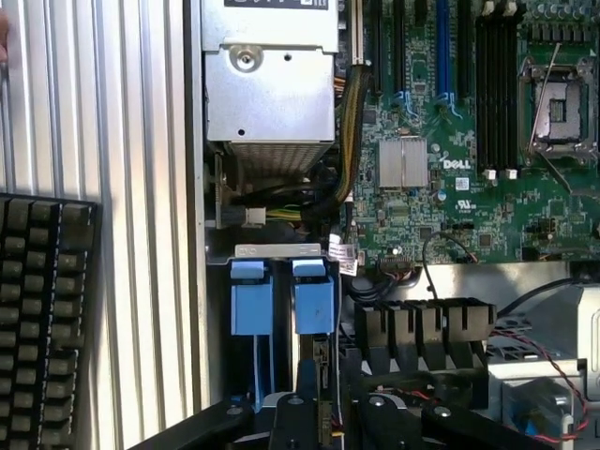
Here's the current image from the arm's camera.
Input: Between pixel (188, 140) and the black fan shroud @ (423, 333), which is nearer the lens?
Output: Pixel (188, 140)
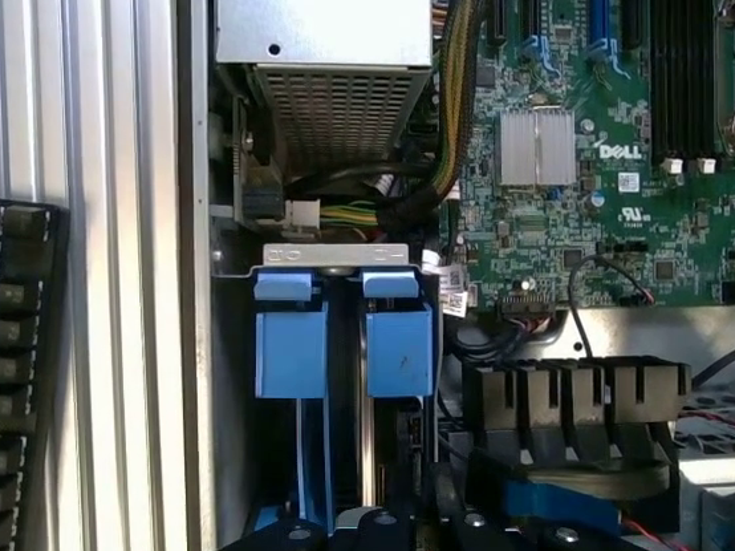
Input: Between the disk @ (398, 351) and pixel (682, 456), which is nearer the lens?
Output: The disk @ (398, 351)
